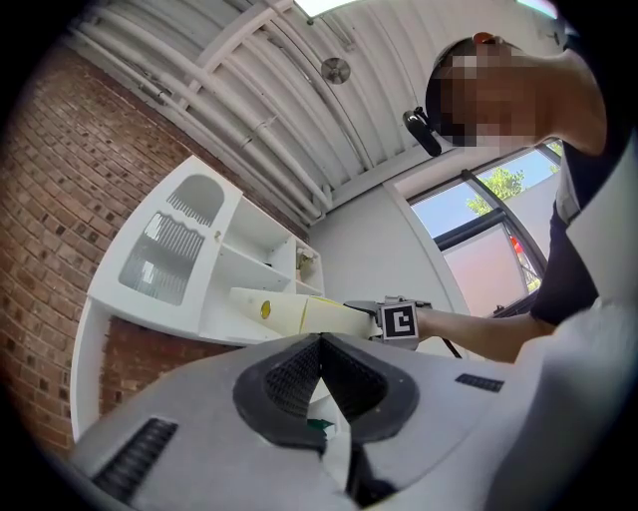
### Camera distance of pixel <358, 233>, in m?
1.54m

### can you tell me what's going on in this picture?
a person with a blurred-out face is holding a pale yellow and white object near a white cabinet in a room with a brick wall, seen from just behind a gripper's dark jaws.

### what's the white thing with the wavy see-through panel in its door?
a white cabinet

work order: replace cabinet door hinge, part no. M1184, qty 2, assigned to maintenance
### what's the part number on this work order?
the part number is M1184.

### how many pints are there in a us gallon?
there are 8 pints in a us gallon.

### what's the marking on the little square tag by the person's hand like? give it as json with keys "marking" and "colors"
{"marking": "blocky square marker pattern", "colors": ["black", "white"]}

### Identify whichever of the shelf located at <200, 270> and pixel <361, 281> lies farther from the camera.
pixel <361, 281>

